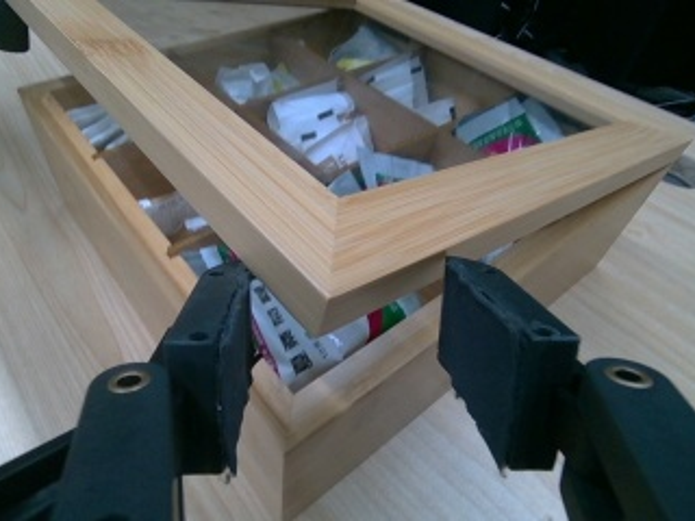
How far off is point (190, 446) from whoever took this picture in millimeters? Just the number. 70
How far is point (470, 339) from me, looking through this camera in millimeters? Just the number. 87
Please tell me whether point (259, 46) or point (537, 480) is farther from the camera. point (259, 46)
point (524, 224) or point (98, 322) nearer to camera point (524, 224)
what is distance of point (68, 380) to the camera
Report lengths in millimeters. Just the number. 200
